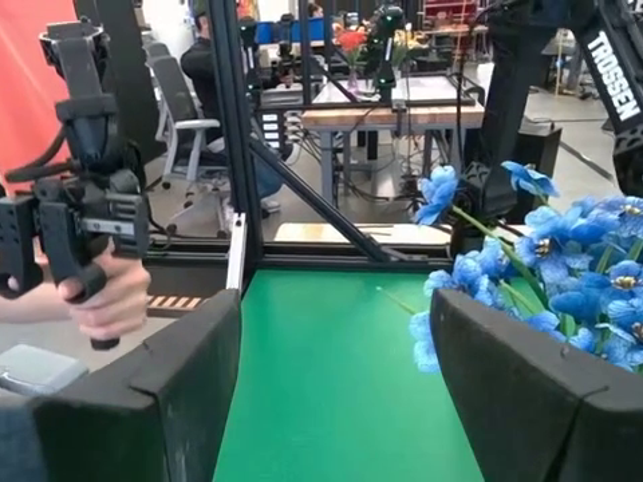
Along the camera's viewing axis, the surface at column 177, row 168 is 246 cm out.
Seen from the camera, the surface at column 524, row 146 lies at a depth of 245 cm.
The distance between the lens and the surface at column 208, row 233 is 270 cm.
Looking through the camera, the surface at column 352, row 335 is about 59 cm away.
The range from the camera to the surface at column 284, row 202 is 300 cm.
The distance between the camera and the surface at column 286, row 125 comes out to 202 cm.
